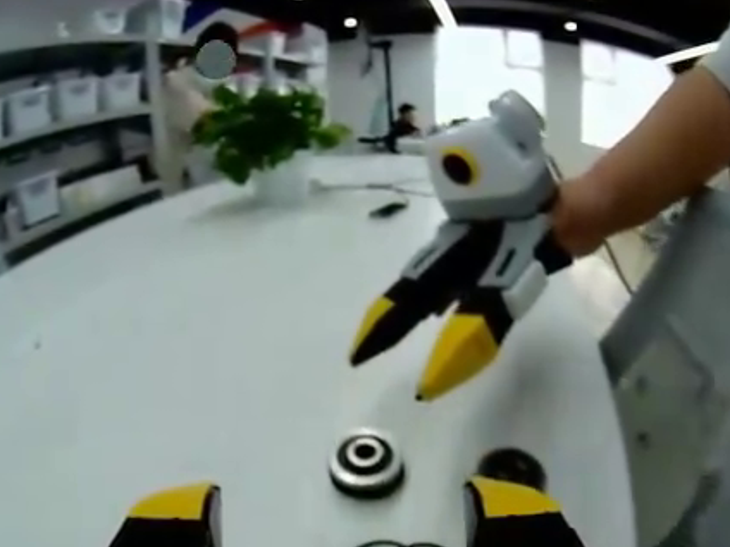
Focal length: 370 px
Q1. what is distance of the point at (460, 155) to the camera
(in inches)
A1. The estimated depth of the point at (460, 155) from the camera is 9 inches.

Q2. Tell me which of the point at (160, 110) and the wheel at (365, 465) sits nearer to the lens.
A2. In the depth comparison of the point at (160, 110) and the wheel at (365, 465), the closer one is the wheel at (365, 465).

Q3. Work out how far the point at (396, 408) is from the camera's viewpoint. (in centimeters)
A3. The camera sees the point at (396, 408) at a depth of 24 centimeters.

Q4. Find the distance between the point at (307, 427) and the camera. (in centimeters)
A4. The depth of the point at (307, 427) is 22 centimeters.

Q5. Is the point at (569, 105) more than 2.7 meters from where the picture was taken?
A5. yes

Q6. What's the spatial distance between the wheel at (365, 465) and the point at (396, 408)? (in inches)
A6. The wheel at (365, 465) and the point at (396, 408) are 3 inches apart.

